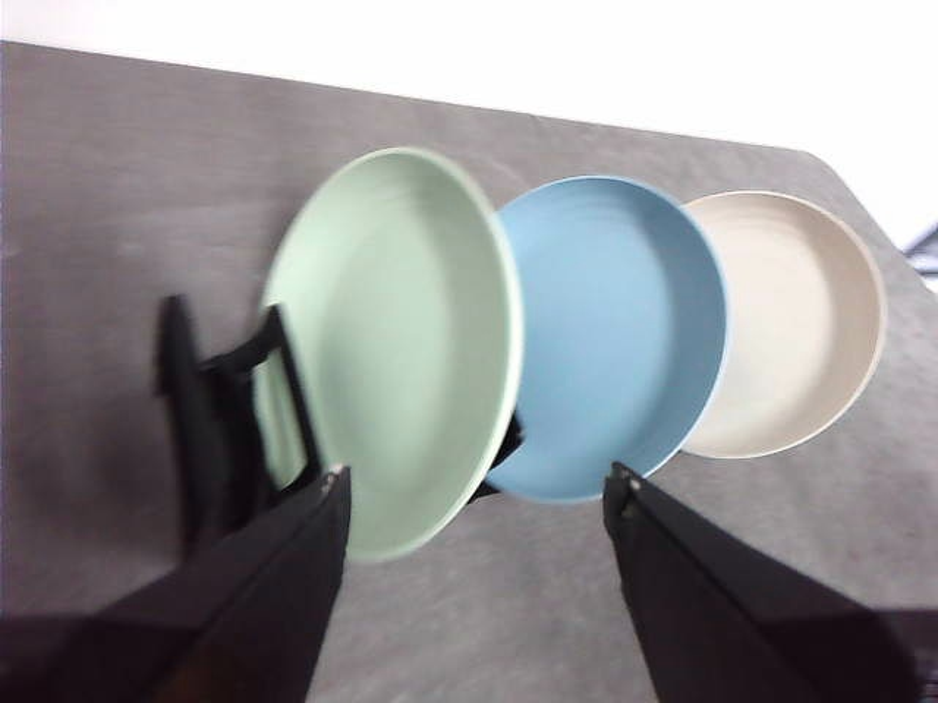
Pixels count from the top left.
left or right to line up w/ the light blue plate at [623, 296]? -> Right.
Is the gripper's aim off the green plate at [392, 281] by no more than 0.03 m? -> No.
Would moving the gripper 0.4 m in its pointing direction leave it still before the light blue plate at [623, 296]? -> No.
